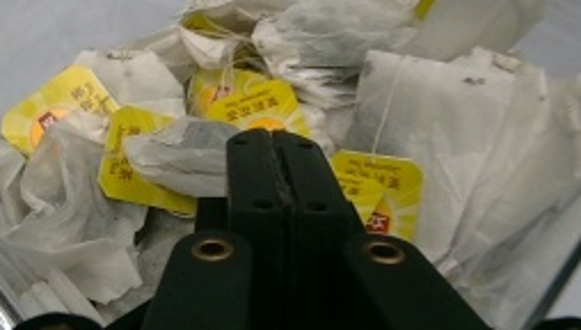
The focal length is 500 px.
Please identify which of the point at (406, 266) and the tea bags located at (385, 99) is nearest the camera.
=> The point at (406, 266) is closest.
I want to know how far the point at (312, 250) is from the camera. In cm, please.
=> Roughly 8.1cm.
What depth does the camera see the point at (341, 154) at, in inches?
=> Close to 5.9in.
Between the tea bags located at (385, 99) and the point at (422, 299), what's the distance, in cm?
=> About 8.9cm, straight-line.
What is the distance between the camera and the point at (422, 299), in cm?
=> About 6.4cm.
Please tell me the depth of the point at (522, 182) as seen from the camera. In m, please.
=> Roughly 0.136m.
